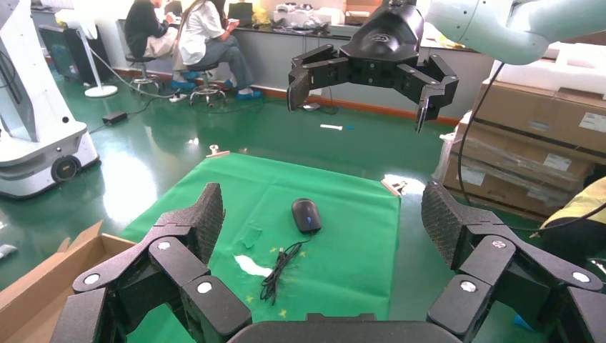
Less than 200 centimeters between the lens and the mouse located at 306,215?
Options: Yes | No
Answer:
Yes
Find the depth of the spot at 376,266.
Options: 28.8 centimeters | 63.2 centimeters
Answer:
63.2 centimeters
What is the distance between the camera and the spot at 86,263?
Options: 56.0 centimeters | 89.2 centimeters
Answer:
56.0 centimeters
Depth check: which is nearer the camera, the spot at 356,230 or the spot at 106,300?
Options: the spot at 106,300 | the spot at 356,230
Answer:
the spot at 106,300
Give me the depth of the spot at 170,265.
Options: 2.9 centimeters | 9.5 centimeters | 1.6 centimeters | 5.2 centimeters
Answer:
9.5 centimeters
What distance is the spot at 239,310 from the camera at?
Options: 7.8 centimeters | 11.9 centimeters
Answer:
7.8 centimeters
